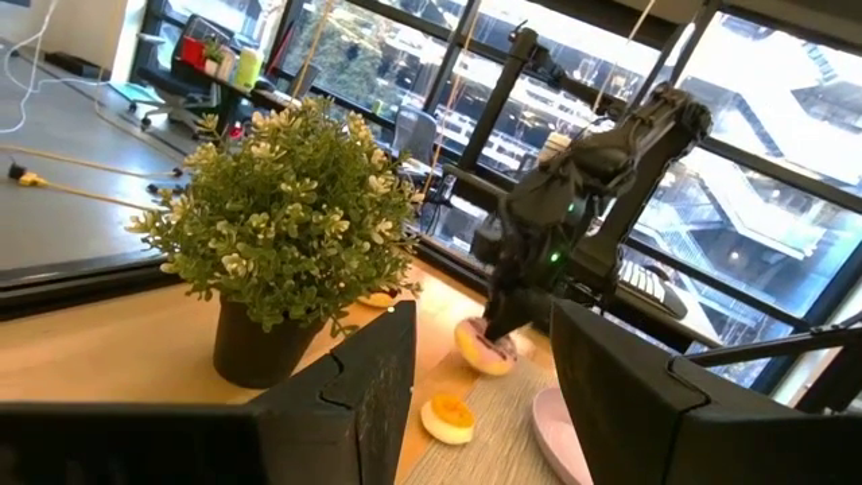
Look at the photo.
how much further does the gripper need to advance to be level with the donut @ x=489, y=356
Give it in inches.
14.3 in.
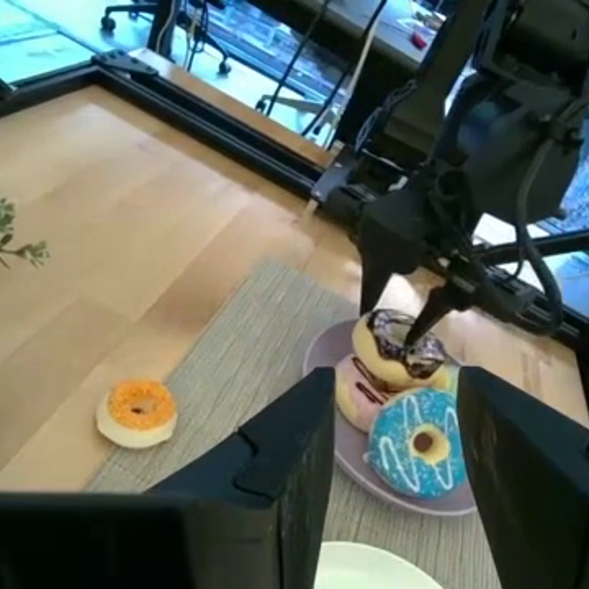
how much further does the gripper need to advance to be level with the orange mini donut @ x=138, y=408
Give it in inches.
8.3 in.
